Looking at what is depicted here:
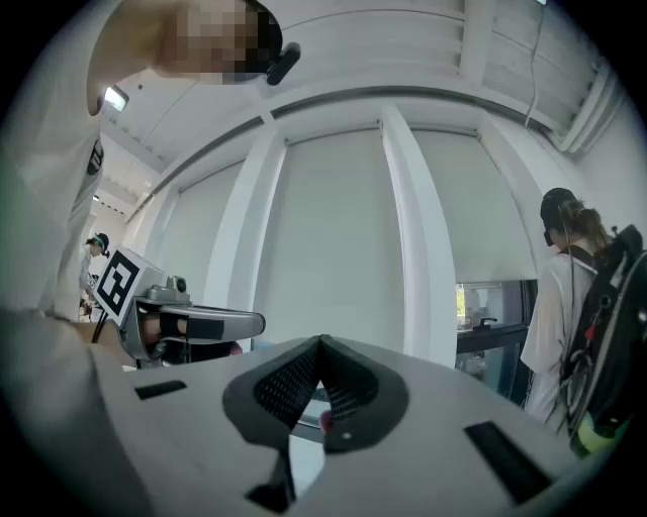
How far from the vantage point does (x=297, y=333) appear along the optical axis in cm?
69.3

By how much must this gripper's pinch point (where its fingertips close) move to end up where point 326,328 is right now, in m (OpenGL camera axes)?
(0.019, -0.265, -0.558)

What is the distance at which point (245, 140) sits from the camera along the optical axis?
1256 mm

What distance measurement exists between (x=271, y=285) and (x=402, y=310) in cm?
66.8

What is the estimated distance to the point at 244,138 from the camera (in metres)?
1.24

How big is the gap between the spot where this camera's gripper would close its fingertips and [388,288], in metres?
0.62

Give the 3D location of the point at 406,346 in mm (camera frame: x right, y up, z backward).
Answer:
(343, -361, -534)

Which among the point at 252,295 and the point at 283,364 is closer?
the point at 283,364

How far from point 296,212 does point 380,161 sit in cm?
64.7

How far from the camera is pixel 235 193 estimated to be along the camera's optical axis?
902 mm

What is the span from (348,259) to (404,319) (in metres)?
0.38

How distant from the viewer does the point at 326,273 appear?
2.449ft

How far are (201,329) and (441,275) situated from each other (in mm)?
577

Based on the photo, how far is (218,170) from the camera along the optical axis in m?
1.48

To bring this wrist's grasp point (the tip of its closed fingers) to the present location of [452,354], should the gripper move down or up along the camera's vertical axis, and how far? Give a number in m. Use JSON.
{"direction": "down", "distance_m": 0.237}

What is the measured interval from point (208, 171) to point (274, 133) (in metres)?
1.21

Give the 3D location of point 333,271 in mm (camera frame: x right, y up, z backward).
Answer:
(47, -58, -739)

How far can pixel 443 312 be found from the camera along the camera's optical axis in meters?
0.39

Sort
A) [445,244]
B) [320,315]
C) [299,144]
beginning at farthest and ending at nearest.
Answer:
[299,144] → [320,315] → [445,244]

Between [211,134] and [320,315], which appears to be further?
[211,134]

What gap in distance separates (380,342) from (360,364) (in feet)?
2.09

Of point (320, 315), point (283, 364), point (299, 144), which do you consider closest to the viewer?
point (283, 364)

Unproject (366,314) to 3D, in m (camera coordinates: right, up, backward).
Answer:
(0.189, -0.243, -0.636)

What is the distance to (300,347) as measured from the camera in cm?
8.9

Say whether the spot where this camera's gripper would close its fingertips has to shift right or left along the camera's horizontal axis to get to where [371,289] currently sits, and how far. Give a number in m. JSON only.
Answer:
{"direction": "right", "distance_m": 0.223}

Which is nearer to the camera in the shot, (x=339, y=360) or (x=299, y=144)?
(x=339, y=360)

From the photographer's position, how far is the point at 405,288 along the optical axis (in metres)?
0.62
